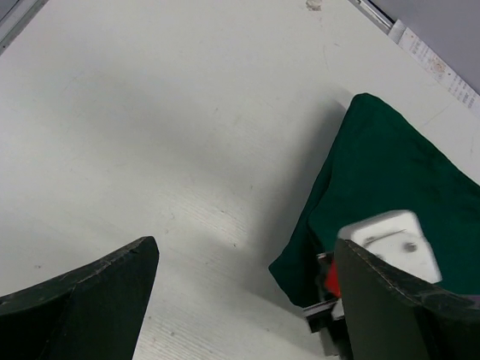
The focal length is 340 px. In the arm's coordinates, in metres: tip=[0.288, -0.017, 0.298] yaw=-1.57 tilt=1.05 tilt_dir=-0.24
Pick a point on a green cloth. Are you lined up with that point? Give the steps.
Green cloth: pixel (381, 167)
Where the gripper would land if it went straight down: (166, 247)
Offset right in the image ≈ 0.270 m
Offset up in the image ≈ 0.107 m
Image right, in the arm's axes = (cos(yaw), sin(yaw)) = (cos(-1.57), sin(-1.57)) = (0.001, -1.000)
Image up, in the arm's axes = (-sin(yaw), cos(yaw)) = (1.000, 0.001)
Move = offset right * image right + offset up * image up = 0.270 * (0.001, -1.000) + 0.107 * (1.000, 0.001) = (0.107, -0.270) m
Target = tip + move = (0.288, -0.017) + (0.107, -0.270) = (0.395, -0.287) m
Length of the move = sqrt(0.107^2 + (-0.270)^2) = 0.290 m
Lined up (within 0.02 m)? 0.290 >= 0.02, so no
